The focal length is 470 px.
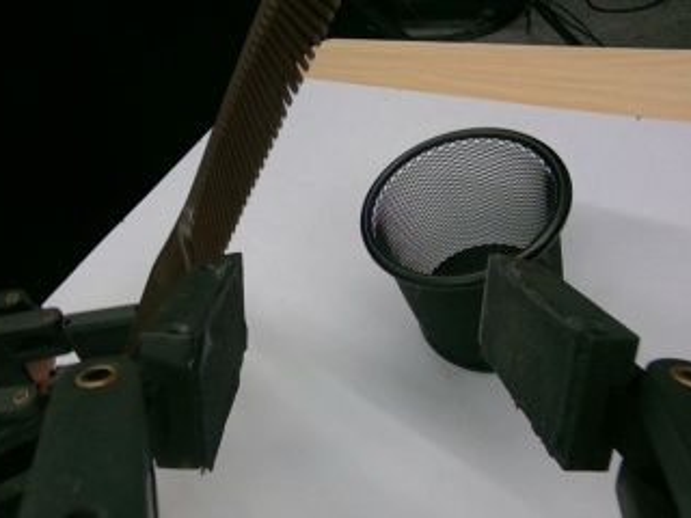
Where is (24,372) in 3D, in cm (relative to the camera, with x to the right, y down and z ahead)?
(-13.7, 4.8, 19.3)

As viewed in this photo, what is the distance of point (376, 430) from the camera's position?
26.4 cm

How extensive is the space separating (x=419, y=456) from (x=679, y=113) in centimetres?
29.6

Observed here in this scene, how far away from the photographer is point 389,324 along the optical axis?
30.0 cm

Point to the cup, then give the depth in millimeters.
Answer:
(465, 232), 290 millimeters

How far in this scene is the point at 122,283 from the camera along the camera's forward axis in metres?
0.426

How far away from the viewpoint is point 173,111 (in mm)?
1227

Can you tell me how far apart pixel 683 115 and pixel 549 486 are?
27.3cm

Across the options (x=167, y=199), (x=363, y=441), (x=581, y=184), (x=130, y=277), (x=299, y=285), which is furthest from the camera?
(x=167, y=199)

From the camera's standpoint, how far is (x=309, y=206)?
1.290 feet

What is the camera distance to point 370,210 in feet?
0.742

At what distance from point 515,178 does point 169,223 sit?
0.336m

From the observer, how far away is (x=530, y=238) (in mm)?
270

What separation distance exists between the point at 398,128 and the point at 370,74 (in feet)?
0.449

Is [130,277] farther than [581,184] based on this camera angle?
Yes

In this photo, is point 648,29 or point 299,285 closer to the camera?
point 299,285

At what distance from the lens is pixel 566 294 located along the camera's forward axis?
0.082 meters

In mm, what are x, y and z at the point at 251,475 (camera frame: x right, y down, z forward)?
(-56, 128, 274)
